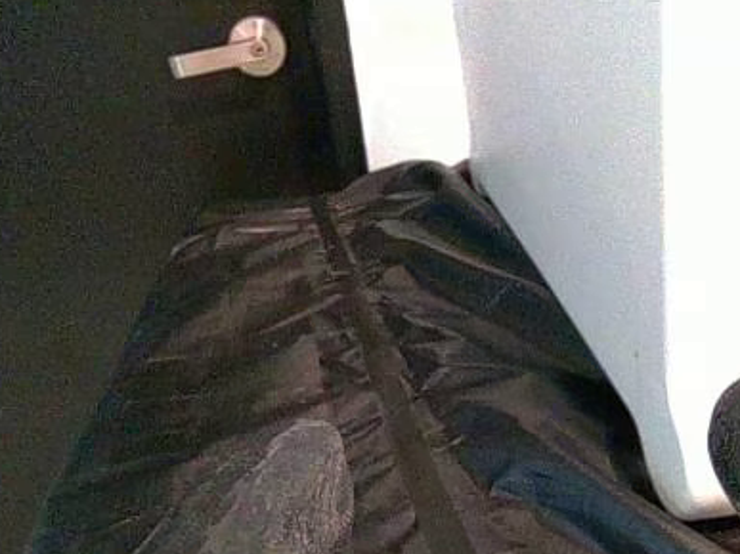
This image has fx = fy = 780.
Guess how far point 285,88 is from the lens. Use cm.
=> Roughly 92.2 centimetres from the viewpoint.
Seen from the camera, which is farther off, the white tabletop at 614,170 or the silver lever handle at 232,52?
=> The silver lever handle is more distant.
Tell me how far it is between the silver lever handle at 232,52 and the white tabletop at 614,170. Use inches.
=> Estimated: 26.8 inches.
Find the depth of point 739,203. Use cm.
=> Roughly 24.8 centimetres.
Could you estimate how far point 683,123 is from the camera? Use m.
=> Estimated at 0.243 metres.
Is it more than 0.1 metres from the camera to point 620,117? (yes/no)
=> yes
